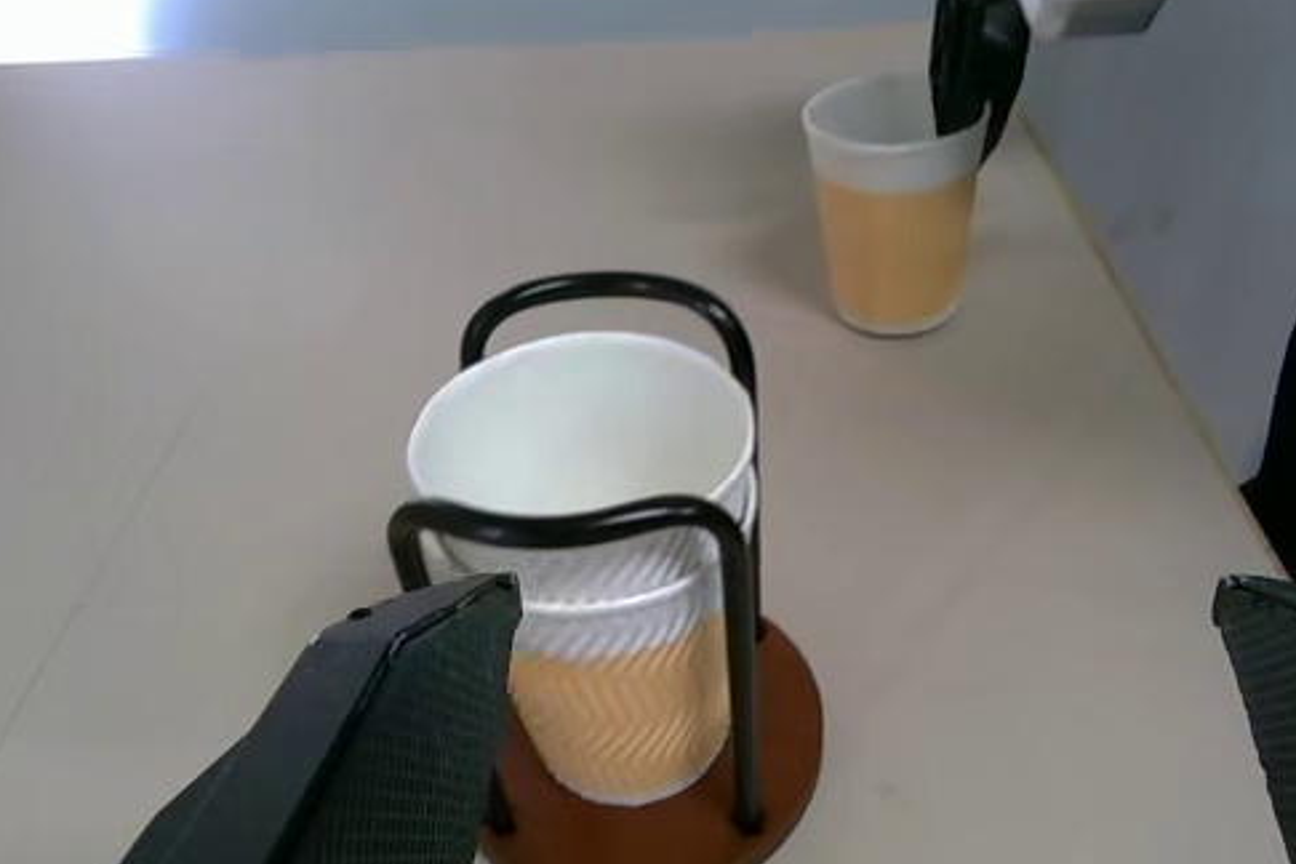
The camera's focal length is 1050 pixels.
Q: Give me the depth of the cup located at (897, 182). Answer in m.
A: 0.368 m
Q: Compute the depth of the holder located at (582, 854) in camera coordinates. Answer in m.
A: 0.260 m
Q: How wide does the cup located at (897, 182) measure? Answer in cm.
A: 5.6 cm
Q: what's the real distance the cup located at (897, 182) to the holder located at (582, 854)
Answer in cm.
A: 24.8 cm
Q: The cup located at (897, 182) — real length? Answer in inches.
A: 3.9 in
